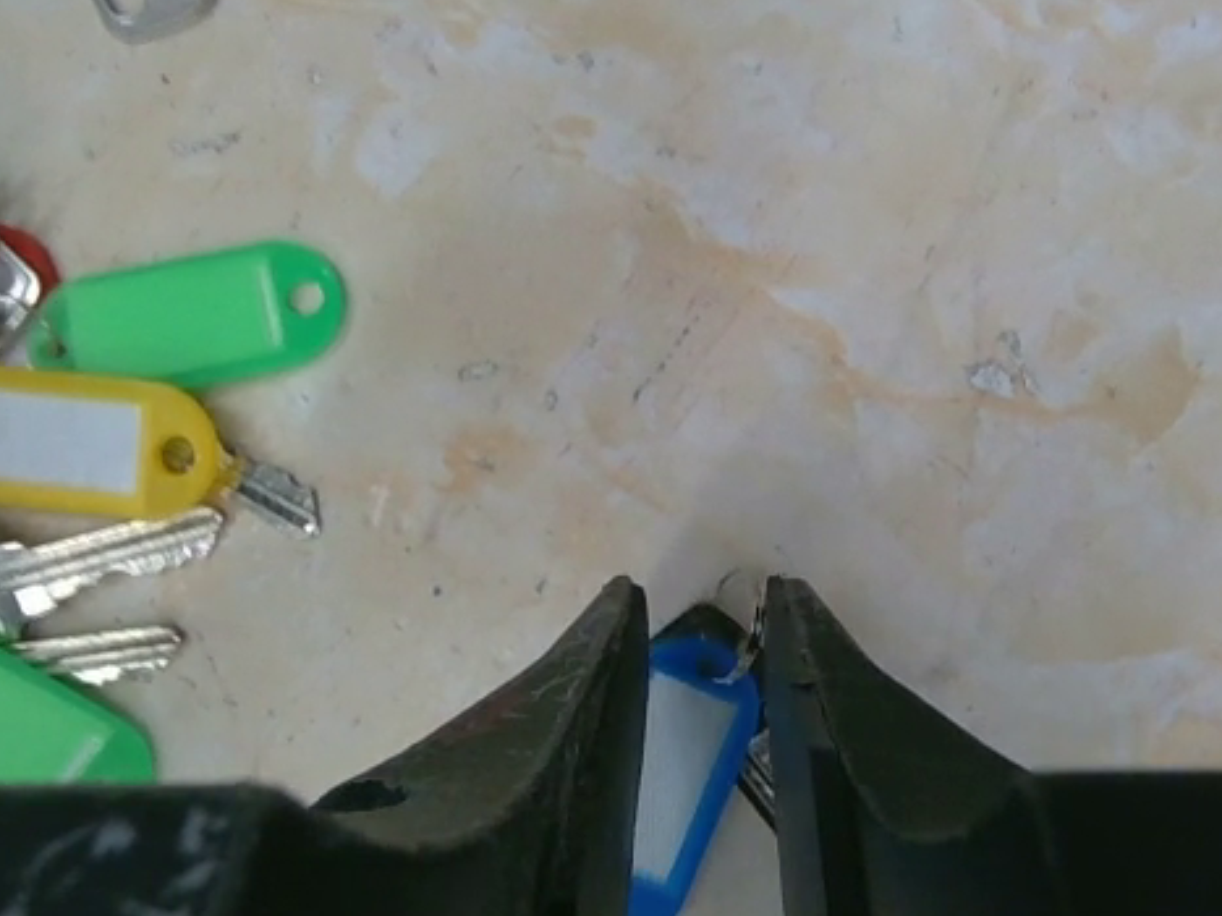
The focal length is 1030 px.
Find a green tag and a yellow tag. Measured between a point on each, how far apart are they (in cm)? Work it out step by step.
Green tag: pixel (247, 312), depth ≈ 16.6 cm
Yellow tag: pixel (77, 443), depth ≈ 15.9 cm
Difference across the image ≈ 3.2 cm
Depth difference = 16.6 − 15.9 = 0.7 cm
Distance = √(difference across the image² + depth difference²) = √(3.2² + 0.7²) = 3.3 cm
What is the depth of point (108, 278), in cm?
16.4
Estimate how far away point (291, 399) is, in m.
0.168
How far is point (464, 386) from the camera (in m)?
0.169
